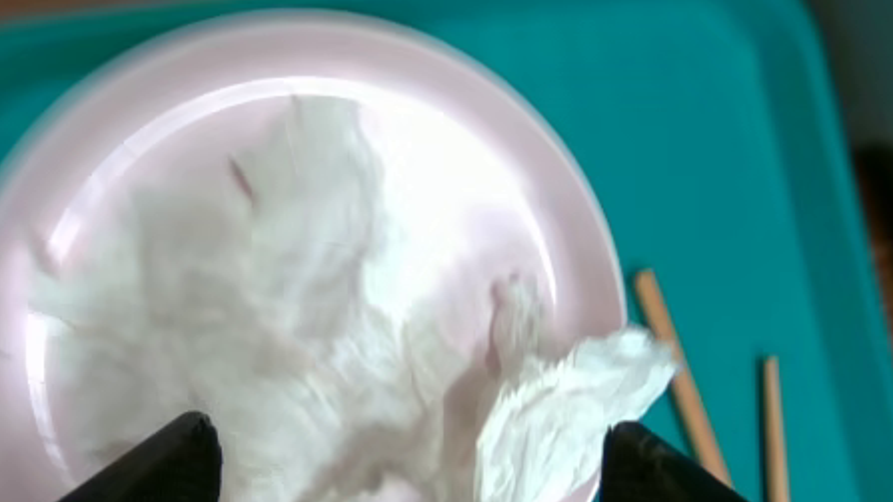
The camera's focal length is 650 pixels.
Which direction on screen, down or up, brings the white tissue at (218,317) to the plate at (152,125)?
up
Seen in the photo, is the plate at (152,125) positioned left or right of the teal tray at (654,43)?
left
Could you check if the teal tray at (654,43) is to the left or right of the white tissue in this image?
right
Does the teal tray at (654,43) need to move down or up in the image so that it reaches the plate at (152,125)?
down
